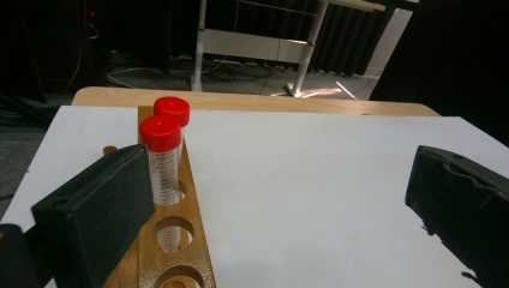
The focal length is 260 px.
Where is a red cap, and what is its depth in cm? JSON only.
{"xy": [160, 127], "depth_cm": 13.4}
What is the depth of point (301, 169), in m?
0.342
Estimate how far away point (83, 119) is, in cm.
32.9
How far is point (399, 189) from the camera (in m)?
0.352
